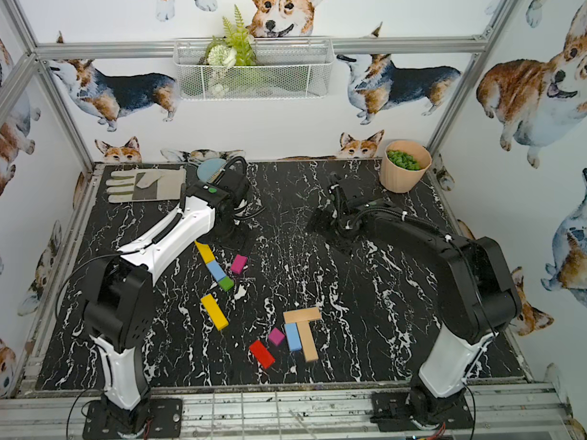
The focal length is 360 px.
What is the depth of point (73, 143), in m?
1.155
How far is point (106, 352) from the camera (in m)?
0.540
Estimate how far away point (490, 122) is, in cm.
96.6
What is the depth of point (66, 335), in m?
0.872
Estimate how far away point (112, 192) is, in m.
1.156
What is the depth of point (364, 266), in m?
0.984
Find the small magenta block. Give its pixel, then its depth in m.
(276, 336), 0.861 m
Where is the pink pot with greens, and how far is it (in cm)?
(404, 163), 107.4 cm
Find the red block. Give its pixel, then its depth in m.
(263, 355), 0.834 m
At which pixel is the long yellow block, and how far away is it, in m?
(217, 316), 0.892 m
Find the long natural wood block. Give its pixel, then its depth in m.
(299, 315), 0.907 m
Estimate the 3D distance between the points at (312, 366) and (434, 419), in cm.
25.3
